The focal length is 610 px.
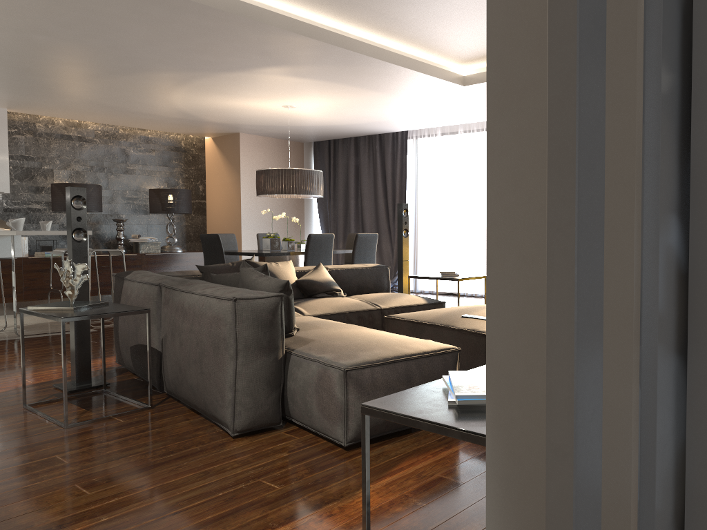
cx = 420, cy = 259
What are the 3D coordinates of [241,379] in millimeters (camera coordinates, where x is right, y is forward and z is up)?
(-844, 2873, -572)

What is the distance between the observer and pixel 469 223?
9.15 meters

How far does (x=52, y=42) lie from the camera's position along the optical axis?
191 inches

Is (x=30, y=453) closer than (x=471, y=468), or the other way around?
(x=471, y=468)

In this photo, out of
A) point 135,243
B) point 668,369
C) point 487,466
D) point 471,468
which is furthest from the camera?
point 135,243

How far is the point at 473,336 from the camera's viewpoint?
3.67 meters

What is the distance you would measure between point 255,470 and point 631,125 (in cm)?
229

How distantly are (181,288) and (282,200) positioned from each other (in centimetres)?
673

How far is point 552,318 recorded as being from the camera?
1.81 feet

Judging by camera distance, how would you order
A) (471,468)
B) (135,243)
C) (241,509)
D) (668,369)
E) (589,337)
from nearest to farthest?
(589,337) → (668,369) → (241,509) → (471,468) → (135,243)

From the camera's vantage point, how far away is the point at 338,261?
33.2 ft

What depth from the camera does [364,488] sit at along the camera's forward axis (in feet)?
4.91

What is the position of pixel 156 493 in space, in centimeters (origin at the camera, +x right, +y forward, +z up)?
(-100, 229, -89)

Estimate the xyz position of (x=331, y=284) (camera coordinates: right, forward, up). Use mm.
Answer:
(-738, 5020, -213)

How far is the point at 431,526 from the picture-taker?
79.8 inches

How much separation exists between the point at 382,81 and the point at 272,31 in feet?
5.64

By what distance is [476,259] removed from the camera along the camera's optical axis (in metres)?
9.05

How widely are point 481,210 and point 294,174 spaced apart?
3.09m

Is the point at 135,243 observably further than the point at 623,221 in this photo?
Yes

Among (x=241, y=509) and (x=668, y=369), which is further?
(x=241, y=509)

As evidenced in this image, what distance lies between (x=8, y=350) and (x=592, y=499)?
577cm

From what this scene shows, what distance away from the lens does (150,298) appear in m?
3.75

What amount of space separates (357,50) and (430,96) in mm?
1789
